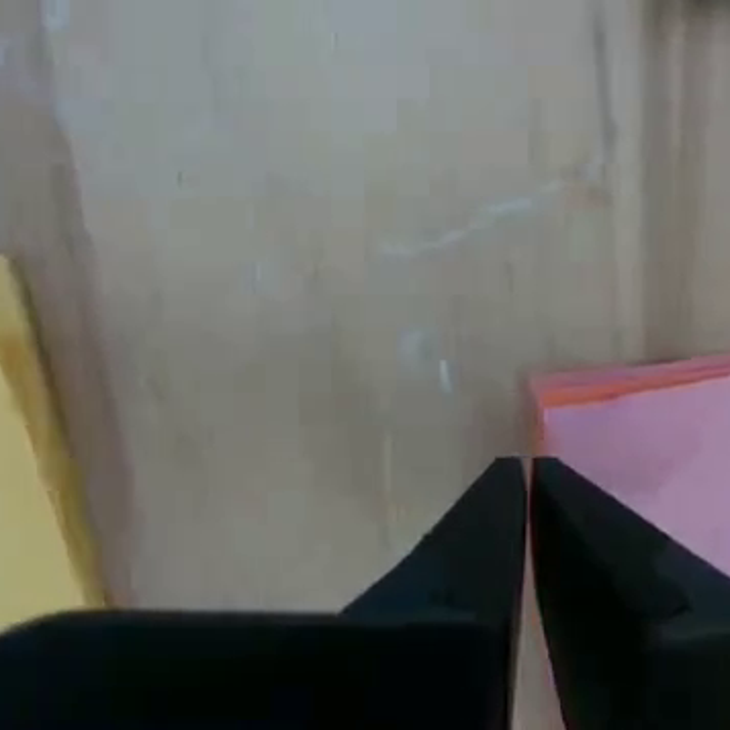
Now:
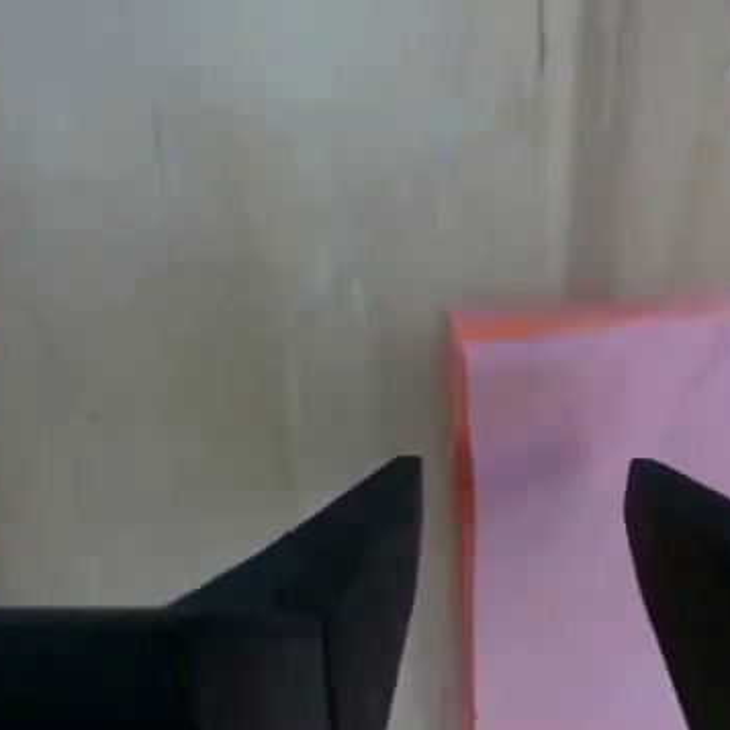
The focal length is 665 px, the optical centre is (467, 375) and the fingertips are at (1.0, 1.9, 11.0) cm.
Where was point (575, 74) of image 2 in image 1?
[642, 150]
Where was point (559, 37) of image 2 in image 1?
[625, 121]
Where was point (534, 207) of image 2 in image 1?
[606, 275]
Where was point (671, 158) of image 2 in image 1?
out of view
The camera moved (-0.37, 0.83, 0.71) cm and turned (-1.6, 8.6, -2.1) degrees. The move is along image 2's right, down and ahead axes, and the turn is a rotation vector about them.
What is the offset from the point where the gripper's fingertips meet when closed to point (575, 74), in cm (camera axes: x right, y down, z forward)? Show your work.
Match in image 1: (642, 150)
Lens distortion: small
With the camera's turn undone = (642, 150) rotated by (1.6, -8.6, 2.1) degrees = (548, 140)
Parallax in y = 140 − 74 = 66 px
Pixels from centre = 140 − 375 = -235 px
Depth = (focal length × move down − pixels from centre × move ahead) / parallax = (665 × 0.83 − (-235) × 0.71) / 66 = (551.95 − (-166.85)) / 66 = 718.8 / 66 = 10.9 cm
Right of the camera = (x − centre x) × depth / focal length = (575 − 467) × 10.9 / 665 = 1.8 cm
Down from the camera = (y − centre y) × depth / focal length = (74 − 375) × 10.9 / 665 = -4.9 cm
Offset = (right, down, depth) − fingertips = (1.8, -4.9, 10.9) − (1.0, 1.9, 11.0) = (0.8, -6.8, -0.1) cm
Between the fingers? no
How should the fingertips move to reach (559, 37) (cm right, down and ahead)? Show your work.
Match in image 1: (625, 121)
Lens distortion: small
With the camera's turn undone = (625, 121) rotated by (1.6, -8.6, 2.1) degrees = (533, 110)
Parallax in y = 110 − 37 = 73 px
Pixels from centre = 110 − 375 = -265 px
Depth = (focal length × move down − pixels from centre × move ahead) / parallax = (665 × 0.83 − (-265) × 0.71) / 73 = (551.95 − (-188.15)) / 73 = 740.1 / 73 = 10.1 cm
Right of the camera = (x − centre x) × depth / focal length = (559 − 467) × 10.1 / 665 = 1.4 cm
Down from the camera = (y − centre y) × depth / focal length = (37 − 375) × 10.1 / 665 = -5.1 cm
Offset = (right, down, depth) − fingertips = (1.4, -5.1, 10.1) − (1.0, 1.9, 11.0) = (0.4, -7.0, -0.9) cm
Between the fingers? no
